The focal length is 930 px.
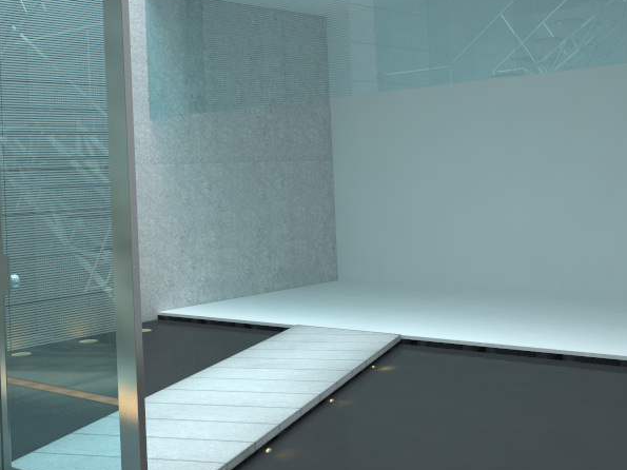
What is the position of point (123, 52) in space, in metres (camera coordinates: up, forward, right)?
(0.56, 2.85, -0.59)

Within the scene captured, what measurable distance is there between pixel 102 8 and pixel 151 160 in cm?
475

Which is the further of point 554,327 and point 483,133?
point 483,133

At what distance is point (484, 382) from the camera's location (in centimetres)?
490

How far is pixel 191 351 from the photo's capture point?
6.17 metres

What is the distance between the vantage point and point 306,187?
356 inches

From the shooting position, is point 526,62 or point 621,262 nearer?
point 526,62

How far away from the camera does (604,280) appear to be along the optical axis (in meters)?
7.56

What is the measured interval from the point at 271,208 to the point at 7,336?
5.36 m

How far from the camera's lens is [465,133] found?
8.29m

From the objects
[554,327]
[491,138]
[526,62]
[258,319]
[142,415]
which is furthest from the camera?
[491,138]

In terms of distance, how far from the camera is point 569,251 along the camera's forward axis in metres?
7.73

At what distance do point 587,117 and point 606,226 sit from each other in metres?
0.89

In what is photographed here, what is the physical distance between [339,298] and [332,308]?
0.56 m

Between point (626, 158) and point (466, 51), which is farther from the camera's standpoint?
point (626, 158)

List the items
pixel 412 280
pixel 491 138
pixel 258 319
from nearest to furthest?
pixel 258 319 → pixel 491 138 → pixel 412 280

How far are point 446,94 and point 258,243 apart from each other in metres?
2.18

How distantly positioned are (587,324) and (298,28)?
2.79m

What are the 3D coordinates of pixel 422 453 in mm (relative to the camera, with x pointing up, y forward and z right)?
(-848, 3723, 424)

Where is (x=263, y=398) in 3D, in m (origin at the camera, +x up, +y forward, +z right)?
(-0.77, 4.50, -0.23)

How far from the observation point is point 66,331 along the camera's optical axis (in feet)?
10.3

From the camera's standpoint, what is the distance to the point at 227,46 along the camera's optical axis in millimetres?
6948

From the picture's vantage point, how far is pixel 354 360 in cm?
530
